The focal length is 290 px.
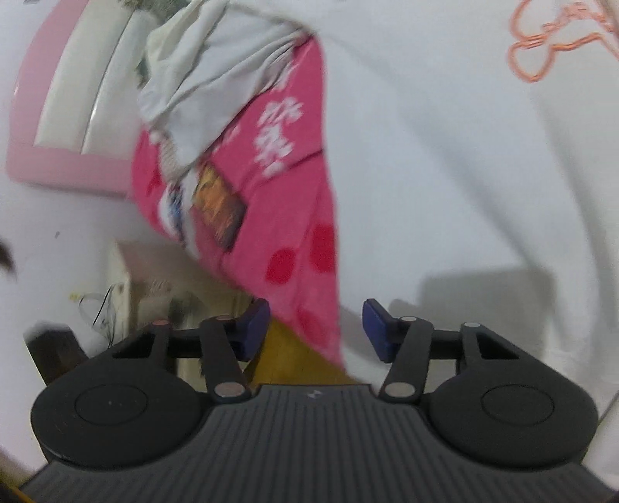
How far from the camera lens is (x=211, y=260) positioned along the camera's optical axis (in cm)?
45.0

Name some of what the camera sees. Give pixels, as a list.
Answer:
- pale cabinet (151,279)
- pink-framed white panel (65,96)
- large white garment (444,163)

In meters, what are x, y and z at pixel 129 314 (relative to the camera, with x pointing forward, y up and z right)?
(0.642, -0.162, -0.500)

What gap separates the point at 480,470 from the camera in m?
0.03

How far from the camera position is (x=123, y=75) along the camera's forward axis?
0.61m

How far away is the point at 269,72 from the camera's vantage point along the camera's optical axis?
0.33m

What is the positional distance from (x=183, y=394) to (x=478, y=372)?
0.229ft

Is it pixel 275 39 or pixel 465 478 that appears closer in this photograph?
pixel 465 478

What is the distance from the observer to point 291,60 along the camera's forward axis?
324mm

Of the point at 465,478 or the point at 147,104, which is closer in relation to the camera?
the point at 465,478

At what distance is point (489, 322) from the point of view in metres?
0.18

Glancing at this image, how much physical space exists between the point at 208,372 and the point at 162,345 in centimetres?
2.0

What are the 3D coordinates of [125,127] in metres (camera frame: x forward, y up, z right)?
(0.688, 0.389, -0.591)

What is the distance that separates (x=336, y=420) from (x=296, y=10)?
42.4 cm

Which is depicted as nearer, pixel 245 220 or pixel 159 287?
pixel 245 220

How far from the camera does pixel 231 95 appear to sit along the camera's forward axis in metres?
0.36

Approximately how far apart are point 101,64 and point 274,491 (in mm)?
1027

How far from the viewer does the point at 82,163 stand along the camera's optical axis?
64.3cm
